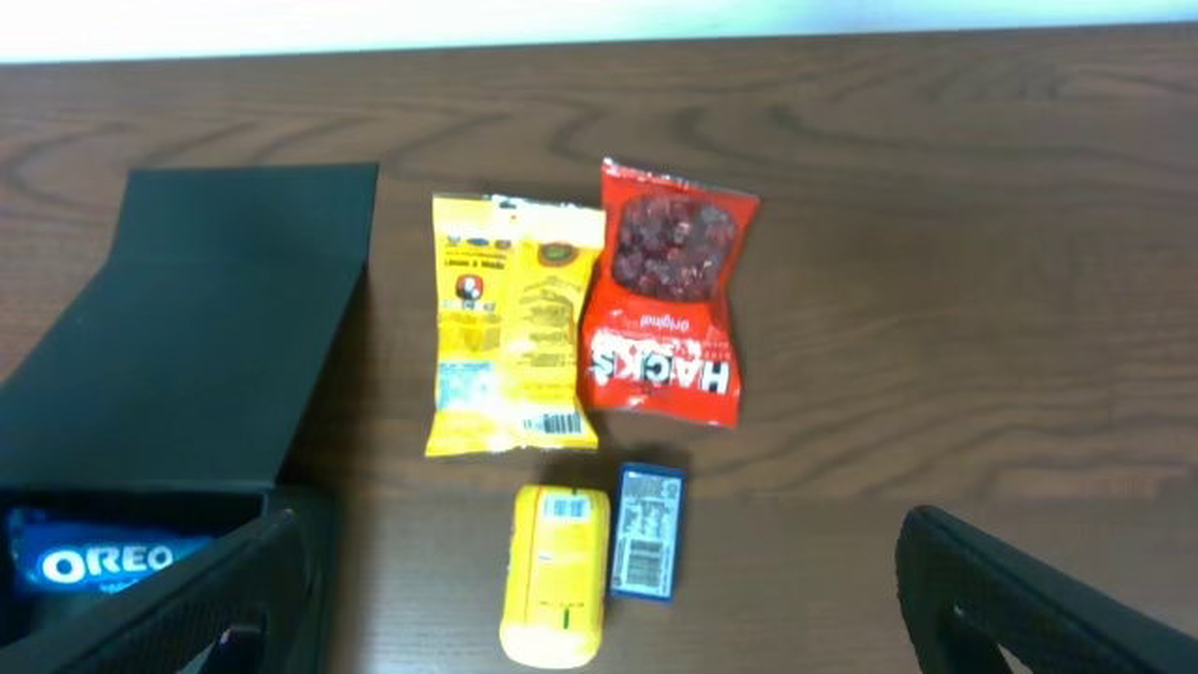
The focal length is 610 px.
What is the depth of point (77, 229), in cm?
46.4
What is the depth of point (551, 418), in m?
0.375
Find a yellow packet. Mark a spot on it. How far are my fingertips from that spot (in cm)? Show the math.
Where the fingertips would meet: at (592, 557), depth ≈ 9.5 cm
Yellow packet: at (517, 244), depth ≈ 40.3 cm
Ahead = object depth − fingertip depth = 40.3 − 9.5 = 30.8 cm
Right of the fingertips ≈ -5.0 cm
Down from the fingertips ≈ -9.4 cm
Total distance = √(ahead² + right² + down²) = √(30.8² + (-5.0)² + (-9.4)²) = 32.6 cm
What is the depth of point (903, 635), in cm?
35.9
